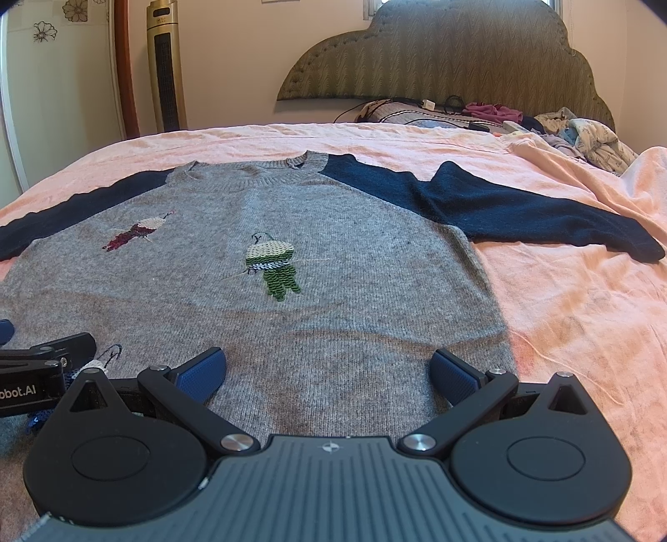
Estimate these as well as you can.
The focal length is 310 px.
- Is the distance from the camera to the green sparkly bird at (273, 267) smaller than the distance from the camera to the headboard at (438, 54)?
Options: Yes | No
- Yes
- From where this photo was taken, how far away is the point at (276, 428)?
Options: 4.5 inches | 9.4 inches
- 4.5 inches
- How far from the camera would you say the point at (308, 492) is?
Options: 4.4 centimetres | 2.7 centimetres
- 4.4 centimetres
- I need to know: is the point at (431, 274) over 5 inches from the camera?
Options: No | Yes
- Yes
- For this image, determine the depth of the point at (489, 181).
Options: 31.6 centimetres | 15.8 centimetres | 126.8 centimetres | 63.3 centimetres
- 31.6 centimetres
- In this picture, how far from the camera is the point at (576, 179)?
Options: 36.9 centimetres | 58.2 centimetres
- 36.9 centimetres
